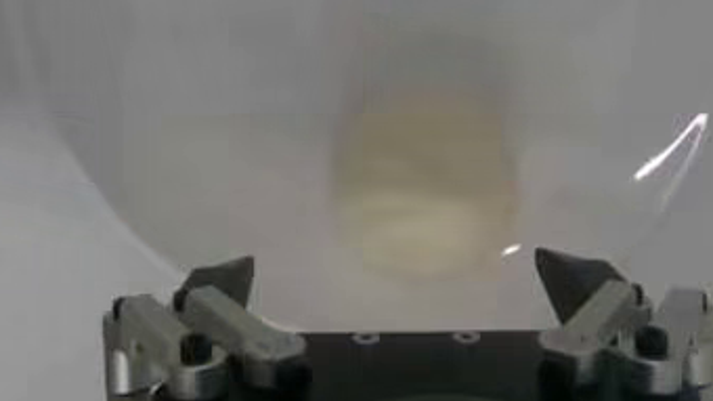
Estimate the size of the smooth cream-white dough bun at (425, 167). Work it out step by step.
Actual size ≈ 8.4 cm
Edge pixels: (425, 91), (425, 276)
Apparent size = 276 - 91 = 185 px
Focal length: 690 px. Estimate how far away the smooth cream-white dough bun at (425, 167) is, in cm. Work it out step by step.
Distance from the camera = focal length × actual size / apparent size = 690 × 8.4 / 185 = 31.3 cm
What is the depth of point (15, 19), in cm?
24.0
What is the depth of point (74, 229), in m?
0.271
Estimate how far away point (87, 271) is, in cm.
27.4
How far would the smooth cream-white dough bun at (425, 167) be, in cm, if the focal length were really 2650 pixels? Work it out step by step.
Distance from the camera = focal length × actual size / apparent size = 2650 × 8.4 / 185 = 120.3 cm
